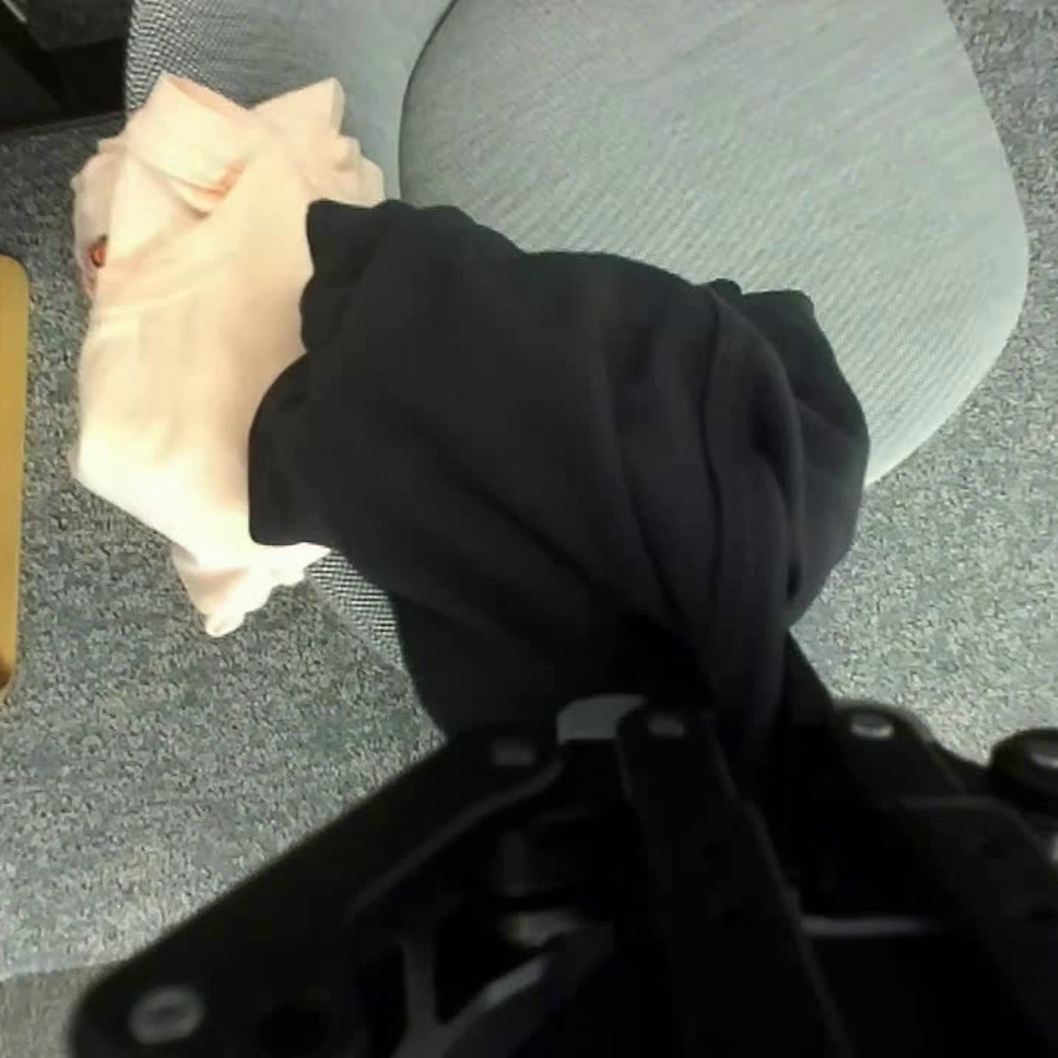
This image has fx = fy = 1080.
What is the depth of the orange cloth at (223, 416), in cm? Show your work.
Real size ≈ 18.3 cm
Endpoints: (219, 634), (229, 102)
Size in pixels = √((229 − 219)² + (634 − 102)²) = 532 px
Distance = focal length × real size ÷ size in pixels = 1080 × 18.3 ÷ 532 = 37.2 cm
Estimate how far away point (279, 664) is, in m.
1.215
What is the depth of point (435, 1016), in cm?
10.8
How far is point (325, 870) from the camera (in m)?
0.101
